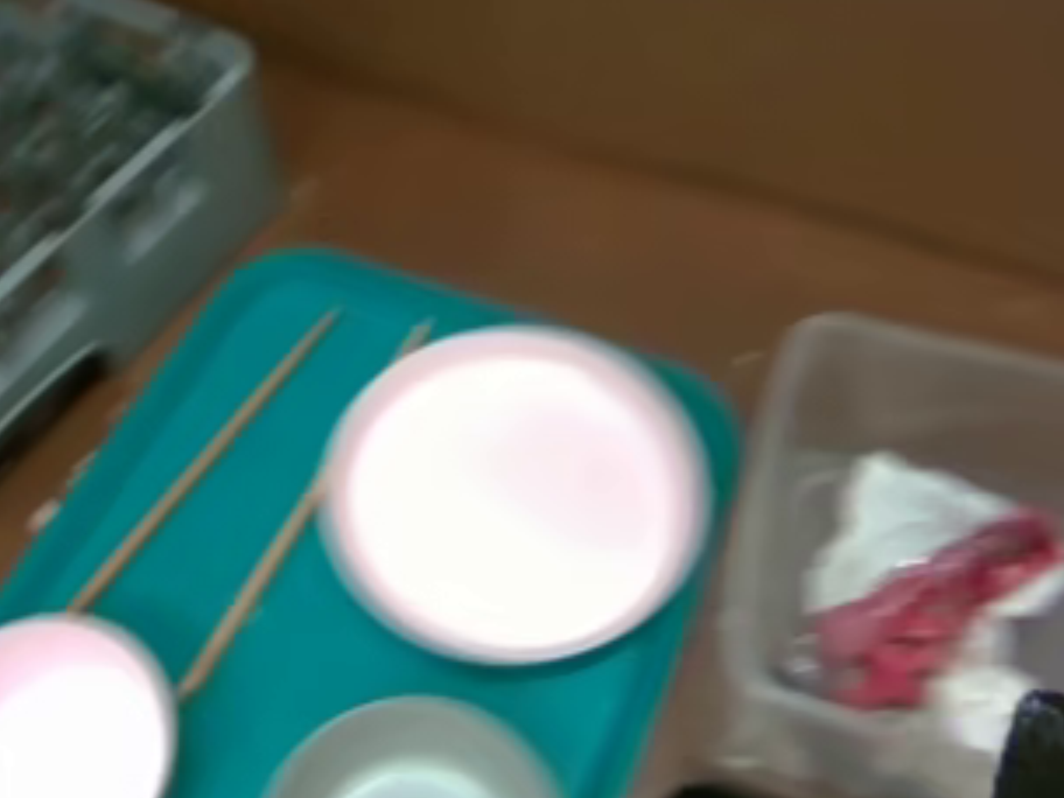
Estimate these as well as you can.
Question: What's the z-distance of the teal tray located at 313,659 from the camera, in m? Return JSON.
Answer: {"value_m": 0.530}

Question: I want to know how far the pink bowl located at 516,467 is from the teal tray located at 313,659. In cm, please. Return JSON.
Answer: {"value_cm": 13.9}

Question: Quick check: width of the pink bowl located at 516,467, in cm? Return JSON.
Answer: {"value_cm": 18.5}

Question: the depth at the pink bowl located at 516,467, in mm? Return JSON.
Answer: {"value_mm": 583}

